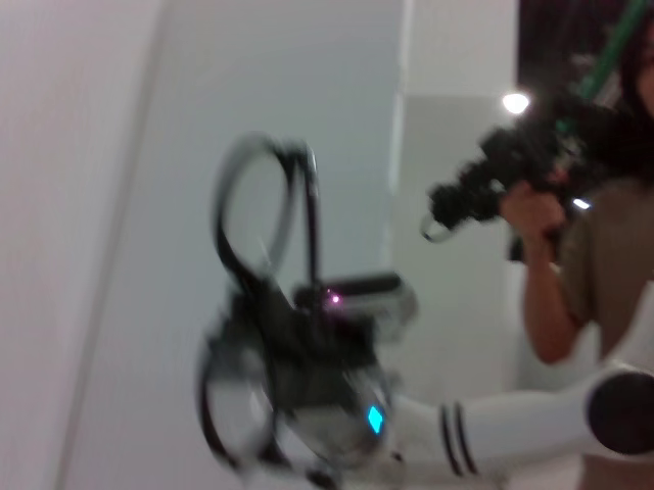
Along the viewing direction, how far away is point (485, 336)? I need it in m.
1.866 m

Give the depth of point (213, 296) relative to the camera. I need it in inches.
32.4 in

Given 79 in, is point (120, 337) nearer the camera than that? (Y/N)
Y

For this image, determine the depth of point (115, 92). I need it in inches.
32.9 in

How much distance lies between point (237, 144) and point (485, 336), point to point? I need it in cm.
122.9 cm

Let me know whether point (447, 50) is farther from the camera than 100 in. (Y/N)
N

